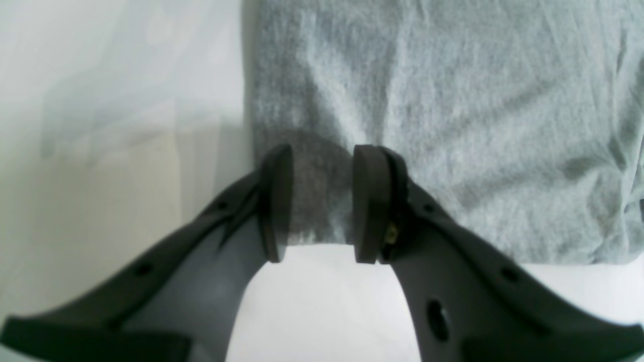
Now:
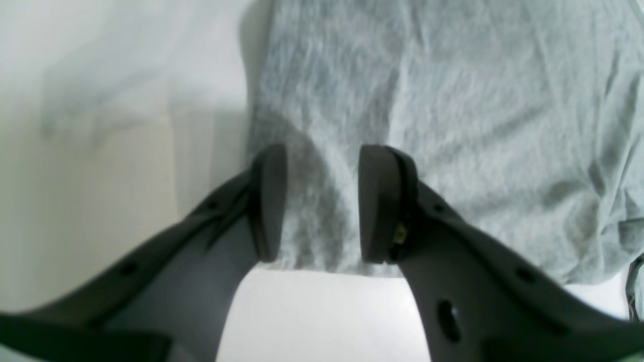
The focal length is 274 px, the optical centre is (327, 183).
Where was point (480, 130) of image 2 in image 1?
[489, 104]
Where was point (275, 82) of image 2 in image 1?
[270, 55]
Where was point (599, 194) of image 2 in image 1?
[621, 169]
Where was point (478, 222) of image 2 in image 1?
[491, 199]
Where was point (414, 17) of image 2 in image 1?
out of view
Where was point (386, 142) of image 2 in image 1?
[385, 118]
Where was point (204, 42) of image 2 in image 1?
[195, 17]
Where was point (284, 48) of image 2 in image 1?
[277, 21]
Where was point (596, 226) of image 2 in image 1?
[620, 203]
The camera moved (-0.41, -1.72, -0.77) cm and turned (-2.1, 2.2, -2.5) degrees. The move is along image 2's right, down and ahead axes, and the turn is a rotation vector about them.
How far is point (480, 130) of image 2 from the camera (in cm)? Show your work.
In image 1: (489, 104)
Lens distortion: small
Corrected for the turn = (489, 104) rotated by (2.1, -2.2, 2.5) degrees = (480, 102)
Disparity in y = 102 - 130 = -28 px
Pixels from centre = 102 - 183 = -81 px
Depth = (focal length * move down - pixels from centre * move ahead) / disparity = (274 * (-1.72) - (-81) * (-0.77)) / (-28) = (-471.28 - 62.37) / (-28) = -533.65 / (-28) = 19.1 cm
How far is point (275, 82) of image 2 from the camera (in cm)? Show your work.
In image 1: (270, 55)
Lens distortion: small
Corrected for the turn = (270, 55) rotated by (2.1, -2.2, 2.5) degrees = (264, 39)
Disparity in y = 39 - 82 = -43 px
Pixels from centre = 39 - 183 = -144 px
Depth = (focal length * move down - pixels from centre * move ahead) / disparity = (274 * (-1.72) - (-144) * (-0.77)) / (-43) = (-471.28 - 110.88) / (-43) = -582.16 / (-43) = 13.5 cm
